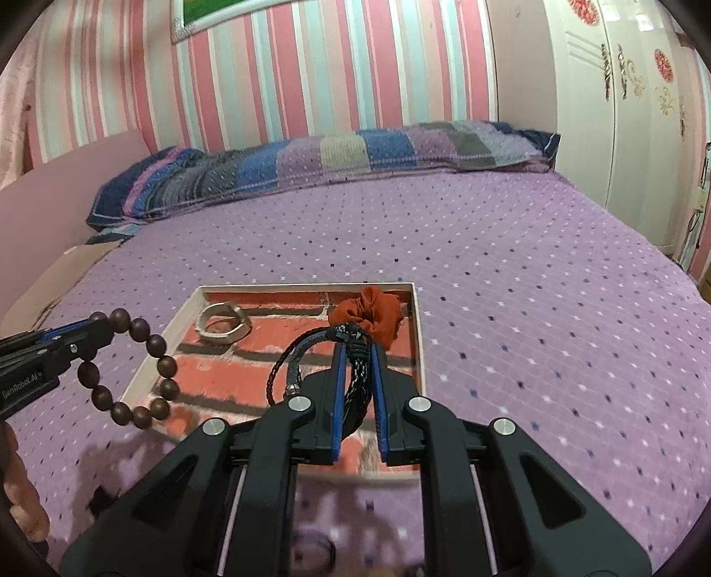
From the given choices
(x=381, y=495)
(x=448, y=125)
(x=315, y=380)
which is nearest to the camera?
(x=315, y=380)

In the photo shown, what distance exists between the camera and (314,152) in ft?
2.988

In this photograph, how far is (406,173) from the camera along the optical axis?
0.899m

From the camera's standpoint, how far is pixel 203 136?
1356 millimetres

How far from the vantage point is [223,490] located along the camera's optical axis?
49 millimetres

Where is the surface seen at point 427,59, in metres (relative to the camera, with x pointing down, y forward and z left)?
(-1.269, 1.104, -0.406)

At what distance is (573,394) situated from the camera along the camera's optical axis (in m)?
0.211

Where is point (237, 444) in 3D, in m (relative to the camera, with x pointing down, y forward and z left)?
(0.043, 0.063, 0.033)

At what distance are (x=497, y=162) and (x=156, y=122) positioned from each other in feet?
6.665

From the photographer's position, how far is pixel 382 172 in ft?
2.951

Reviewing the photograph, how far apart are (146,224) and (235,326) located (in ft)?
3.347

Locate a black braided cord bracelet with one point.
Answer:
(297, 354)

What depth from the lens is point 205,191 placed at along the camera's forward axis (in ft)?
3.040

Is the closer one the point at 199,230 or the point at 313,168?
the point at 199,230

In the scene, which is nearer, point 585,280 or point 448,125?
point 585,280

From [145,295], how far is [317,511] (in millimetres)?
545

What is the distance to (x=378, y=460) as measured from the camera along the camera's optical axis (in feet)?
0.682

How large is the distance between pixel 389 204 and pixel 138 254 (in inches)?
30.72
